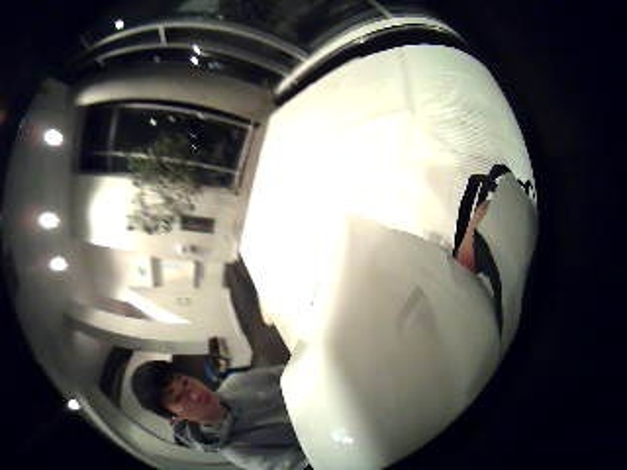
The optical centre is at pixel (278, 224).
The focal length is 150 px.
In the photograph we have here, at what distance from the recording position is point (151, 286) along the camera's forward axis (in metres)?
2.808
